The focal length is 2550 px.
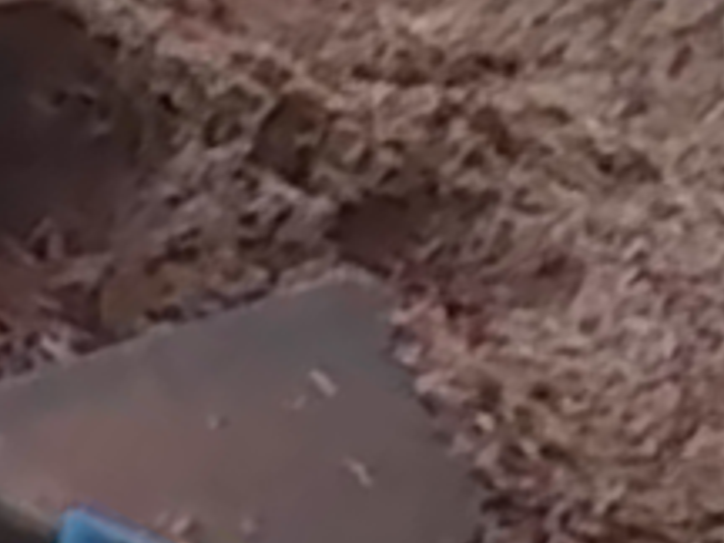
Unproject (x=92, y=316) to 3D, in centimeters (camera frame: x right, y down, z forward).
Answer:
(-11.9, 2.0, 115.4)

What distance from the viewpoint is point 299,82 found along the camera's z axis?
1.379 metres

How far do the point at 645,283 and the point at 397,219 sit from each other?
13.4 centimetres

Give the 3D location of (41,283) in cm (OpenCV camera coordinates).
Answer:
(-14.1, 0.5, 115.7)

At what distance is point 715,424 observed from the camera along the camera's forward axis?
1243mm

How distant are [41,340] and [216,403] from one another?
128 mm

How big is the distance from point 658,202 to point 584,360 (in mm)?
153

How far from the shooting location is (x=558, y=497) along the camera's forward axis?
45.74 inches

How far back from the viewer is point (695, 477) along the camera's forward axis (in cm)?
121.7

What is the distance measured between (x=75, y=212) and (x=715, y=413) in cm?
32.5

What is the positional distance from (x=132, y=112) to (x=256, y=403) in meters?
0.321

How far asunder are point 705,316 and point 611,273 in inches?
2.45

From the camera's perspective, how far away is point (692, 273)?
4.387 feet

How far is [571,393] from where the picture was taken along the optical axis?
125.4 cm

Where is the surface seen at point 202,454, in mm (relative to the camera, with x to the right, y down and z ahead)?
(-61, 71, 1006)

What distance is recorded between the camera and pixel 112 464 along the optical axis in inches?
39.29

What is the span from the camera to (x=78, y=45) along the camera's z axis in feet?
4.279

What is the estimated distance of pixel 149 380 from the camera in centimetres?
101.8
